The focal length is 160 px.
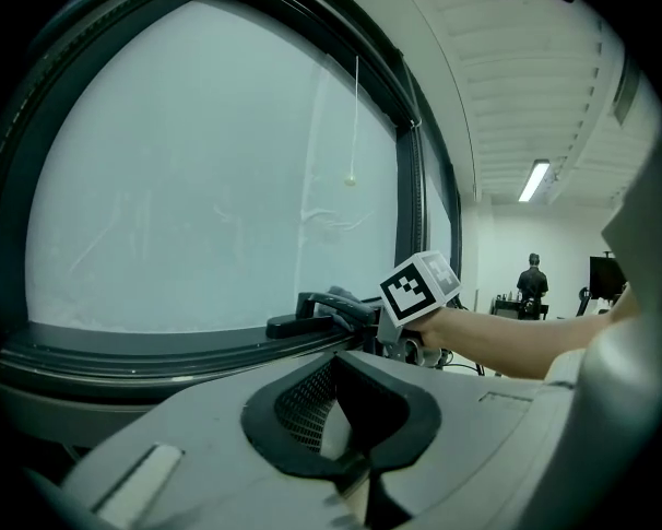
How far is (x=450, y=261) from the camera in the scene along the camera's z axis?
172.4 cm

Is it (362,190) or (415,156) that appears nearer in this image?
(362,190)

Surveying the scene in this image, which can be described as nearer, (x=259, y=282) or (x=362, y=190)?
(x=259, y=282)

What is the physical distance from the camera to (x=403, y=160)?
1.716 feet

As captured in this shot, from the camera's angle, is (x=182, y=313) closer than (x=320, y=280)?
Yes

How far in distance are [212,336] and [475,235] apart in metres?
3.370

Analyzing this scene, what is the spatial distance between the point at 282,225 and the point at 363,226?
0.223 m

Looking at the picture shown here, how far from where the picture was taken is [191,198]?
15.8cm

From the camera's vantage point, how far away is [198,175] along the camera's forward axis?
0.521 ft

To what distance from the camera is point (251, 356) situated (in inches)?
6.23

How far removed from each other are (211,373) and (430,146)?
2.172m

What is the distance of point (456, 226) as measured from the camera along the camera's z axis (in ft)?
5.637

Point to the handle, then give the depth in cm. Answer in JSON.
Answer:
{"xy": [341, 303], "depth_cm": 20.7}

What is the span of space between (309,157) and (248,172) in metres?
0.128

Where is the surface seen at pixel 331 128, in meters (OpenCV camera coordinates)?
(0.003, -0.310, 0.310)

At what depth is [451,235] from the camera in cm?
173.1

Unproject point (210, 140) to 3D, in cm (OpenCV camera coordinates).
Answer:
(-16.3, -17.0, 16.0)

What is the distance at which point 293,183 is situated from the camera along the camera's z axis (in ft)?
0.848

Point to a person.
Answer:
(532, 285)
